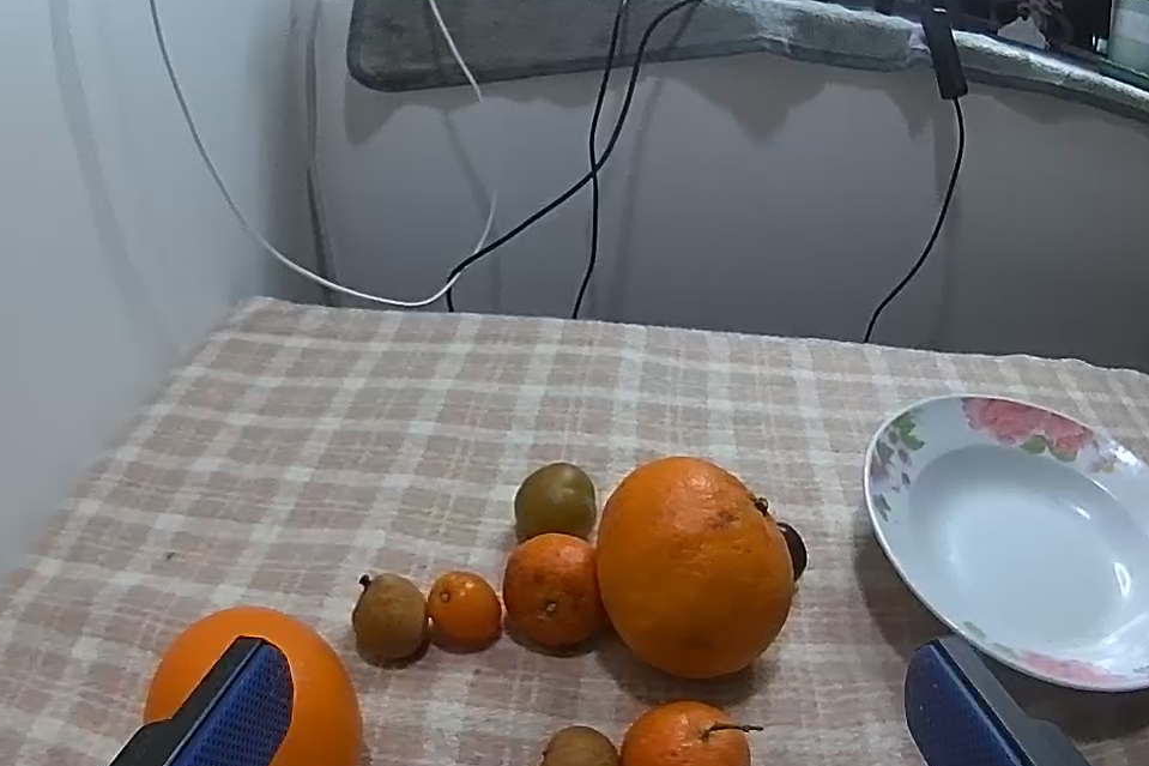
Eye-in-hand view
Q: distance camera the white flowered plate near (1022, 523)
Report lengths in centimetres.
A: Close to 30.2 centimetres.
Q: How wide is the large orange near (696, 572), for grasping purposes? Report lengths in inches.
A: The large orange near (696, 572): about 2.7 inches.
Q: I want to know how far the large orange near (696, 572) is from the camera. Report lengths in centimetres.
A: 21.1 centimetres, roughly.
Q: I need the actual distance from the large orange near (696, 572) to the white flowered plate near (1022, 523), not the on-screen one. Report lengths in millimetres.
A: Approximately 193 millimetres.
